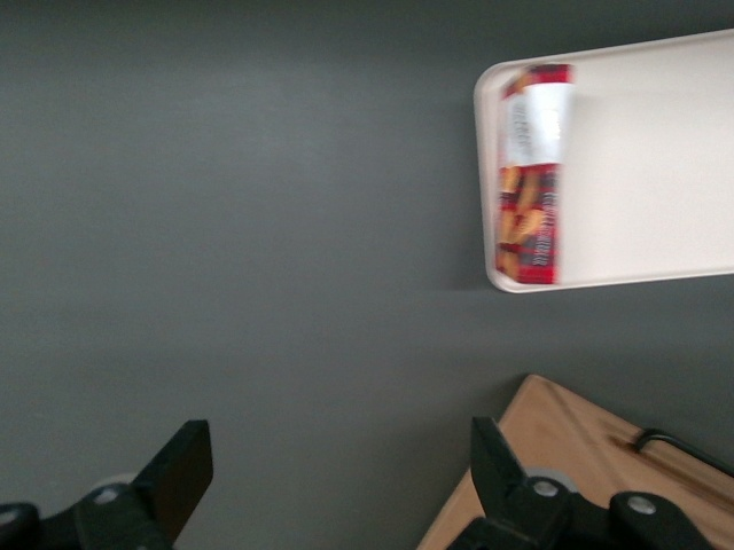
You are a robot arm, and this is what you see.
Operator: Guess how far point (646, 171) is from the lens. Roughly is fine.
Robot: Roughly 0.51 m.
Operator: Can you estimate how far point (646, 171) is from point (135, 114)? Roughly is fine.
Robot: Roughly 0.62 m.
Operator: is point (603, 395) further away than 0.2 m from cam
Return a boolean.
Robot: True
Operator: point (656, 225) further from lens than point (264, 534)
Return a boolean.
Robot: False
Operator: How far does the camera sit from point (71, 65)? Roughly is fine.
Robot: Roughly 0.55 m.
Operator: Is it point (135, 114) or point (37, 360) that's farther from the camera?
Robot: Point (37, 360).
